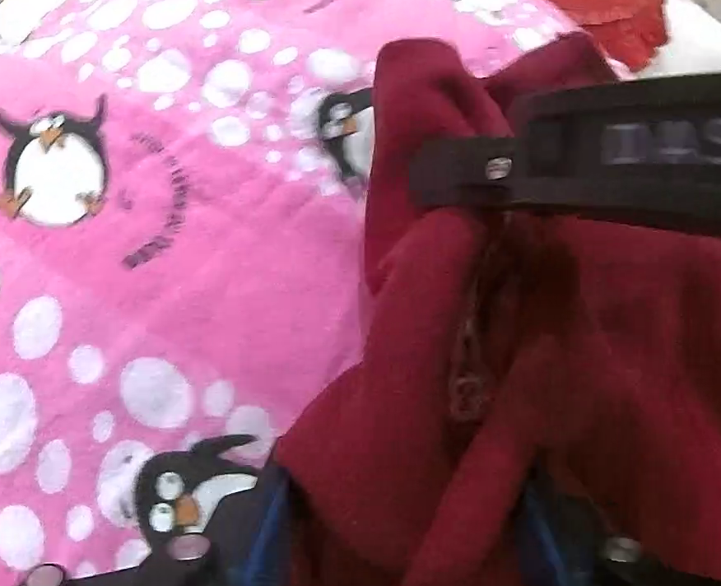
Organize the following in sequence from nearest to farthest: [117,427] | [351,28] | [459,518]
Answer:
[459,518]
[117,427]
[351,28]

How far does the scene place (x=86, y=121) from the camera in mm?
141

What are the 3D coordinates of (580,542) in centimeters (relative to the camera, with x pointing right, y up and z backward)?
(3.7, -4.3, -7.3)

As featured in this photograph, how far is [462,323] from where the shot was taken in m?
0.106

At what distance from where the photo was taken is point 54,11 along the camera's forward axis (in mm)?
169

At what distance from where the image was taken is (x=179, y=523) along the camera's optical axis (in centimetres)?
10.7

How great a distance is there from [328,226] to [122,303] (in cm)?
7.1

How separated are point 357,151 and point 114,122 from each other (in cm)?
8.6

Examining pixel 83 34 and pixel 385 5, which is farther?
pixel 385 5

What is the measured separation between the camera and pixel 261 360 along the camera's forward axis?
13.5 cm

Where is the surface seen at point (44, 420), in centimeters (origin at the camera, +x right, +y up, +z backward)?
(-7.5, -2.8, -10.0)

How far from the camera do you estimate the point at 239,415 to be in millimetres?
125

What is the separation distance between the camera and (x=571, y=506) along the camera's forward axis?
0.273 feet

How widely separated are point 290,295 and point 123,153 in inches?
2.78

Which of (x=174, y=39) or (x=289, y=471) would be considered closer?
(x=289, y=471)

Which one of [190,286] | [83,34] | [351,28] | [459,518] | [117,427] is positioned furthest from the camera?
[351,28]

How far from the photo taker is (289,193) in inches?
6.45

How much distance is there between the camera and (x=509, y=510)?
0.092 meters

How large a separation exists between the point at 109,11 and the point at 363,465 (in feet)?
0.650

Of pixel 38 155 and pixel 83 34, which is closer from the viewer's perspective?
pixel 38 155

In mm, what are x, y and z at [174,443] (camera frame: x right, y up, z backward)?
(-46, -36, -115)

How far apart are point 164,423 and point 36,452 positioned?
0.034m

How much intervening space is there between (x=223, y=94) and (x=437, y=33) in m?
0.101
